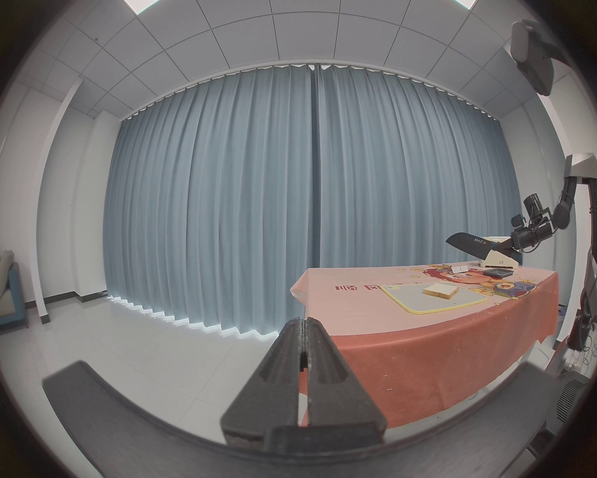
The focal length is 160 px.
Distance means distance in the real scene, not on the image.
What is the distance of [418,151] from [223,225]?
197.7 cm

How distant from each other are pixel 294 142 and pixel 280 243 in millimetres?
888

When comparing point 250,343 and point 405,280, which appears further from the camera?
point 250,343

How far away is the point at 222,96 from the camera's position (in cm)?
132.7

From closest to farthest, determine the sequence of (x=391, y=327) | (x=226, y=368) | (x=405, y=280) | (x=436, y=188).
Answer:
(x=391, y=327) → (x=405, y=280) → (x=226, y=368) → (x=436, y=188)

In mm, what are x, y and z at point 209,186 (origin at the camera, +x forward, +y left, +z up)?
(1345, 826, 480)

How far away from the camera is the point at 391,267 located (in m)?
0.731

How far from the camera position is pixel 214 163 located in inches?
52.65

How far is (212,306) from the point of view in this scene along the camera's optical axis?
1368mm

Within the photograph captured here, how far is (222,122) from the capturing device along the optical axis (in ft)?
4.363

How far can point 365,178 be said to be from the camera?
125.6cm

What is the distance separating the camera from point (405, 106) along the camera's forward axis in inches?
48.18

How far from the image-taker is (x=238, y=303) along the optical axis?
1.339m

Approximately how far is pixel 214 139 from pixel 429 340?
191.6 cm

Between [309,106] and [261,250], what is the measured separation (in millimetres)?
1407

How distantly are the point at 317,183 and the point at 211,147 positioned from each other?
1091 millimetres

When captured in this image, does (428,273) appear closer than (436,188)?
Yes

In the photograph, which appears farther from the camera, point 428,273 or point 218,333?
point 218,333

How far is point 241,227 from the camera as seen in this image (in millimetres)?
1327

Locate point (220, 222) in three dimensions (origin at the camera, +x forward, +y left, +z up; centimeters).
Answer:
(134.0, 69.0, 14.1)

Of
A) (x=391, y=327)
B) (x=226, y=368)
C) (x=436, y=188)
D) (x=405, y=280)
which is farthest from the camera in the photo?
(x=436, y=188)

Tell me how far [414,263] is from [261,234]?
1375 millimetres

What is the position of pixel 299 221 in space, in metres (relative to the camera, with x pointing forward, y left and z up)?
(1.281, -0.008, 0.132)
